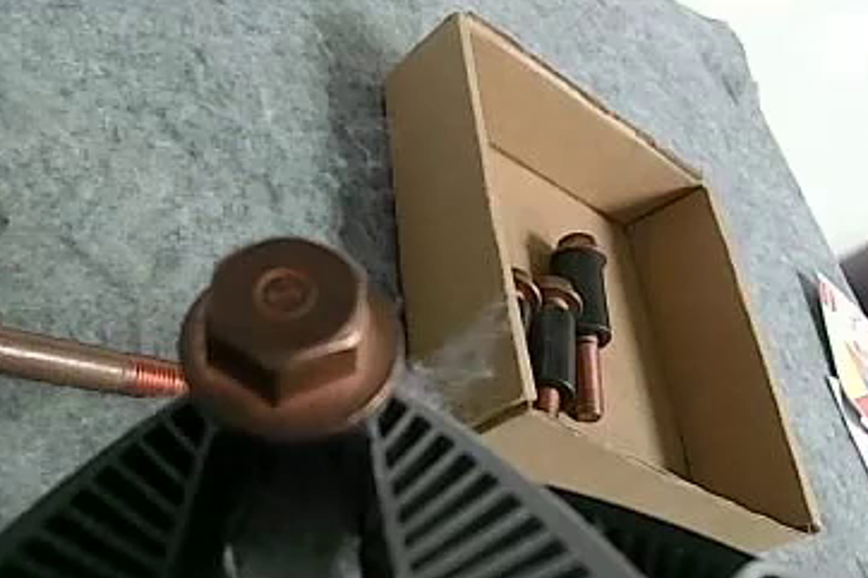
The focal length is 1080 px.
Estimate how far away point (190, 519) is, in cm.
10.2
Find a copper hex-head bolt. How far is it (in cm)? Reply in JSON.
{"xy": [288, 341], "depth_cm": 9.5}
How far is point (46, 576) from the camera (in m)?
0.10
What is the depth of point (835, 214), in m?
1.05
